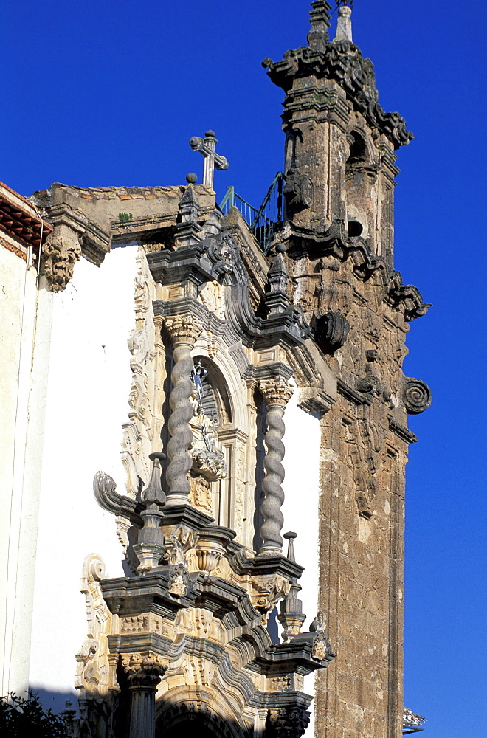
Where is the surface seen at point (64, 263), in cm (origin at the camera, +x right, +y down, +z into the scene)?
(-173, -102, 1476)

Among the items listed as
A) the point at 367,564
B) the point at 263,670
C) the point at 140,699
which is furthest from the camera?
the point at 367,564

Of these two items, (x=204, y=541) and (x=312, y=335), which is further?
(x=312, y=335)

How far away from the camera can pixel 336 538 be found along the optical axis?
19531 mm

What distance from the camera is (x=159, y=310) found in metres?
16.6

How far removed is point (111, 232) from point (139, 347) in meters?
1.26

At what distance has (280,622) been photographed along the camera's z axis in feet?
56.5

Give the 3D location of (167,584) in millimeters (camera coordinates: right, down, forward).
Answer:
(-716, 2037, 14422)

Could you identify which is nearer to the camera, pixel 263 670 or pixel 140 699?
pixel 140 699

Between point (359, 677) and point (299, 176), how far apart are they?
6868 millimetres

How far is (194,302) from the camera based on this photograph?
54.3 feet

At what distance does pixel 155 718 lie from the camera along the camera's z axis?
1491cm

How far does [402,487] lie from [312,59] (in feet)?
20.4

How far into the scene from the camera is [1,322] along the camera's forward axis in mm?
14172

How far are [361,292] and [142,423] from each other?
633 centimetres

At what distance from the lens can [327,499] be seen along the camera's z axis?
19.5m

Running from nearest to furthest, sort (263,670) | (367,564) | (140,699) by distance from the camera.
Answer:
(140,699) → (263,670) → (367,564)

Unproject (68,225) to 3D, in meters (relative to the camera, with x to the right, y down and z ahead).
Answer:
(-1.71, -1.40, 14.87)

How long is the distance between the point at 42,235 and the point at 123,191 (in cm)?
216

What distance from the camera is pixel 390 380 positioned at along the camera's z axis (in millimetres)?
22016

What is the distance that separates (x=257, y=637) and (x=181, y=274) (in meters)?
4.05

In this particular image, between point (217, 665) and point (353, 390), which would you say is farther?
point (353, 390)

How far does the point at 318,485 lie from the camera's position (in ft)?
64.0
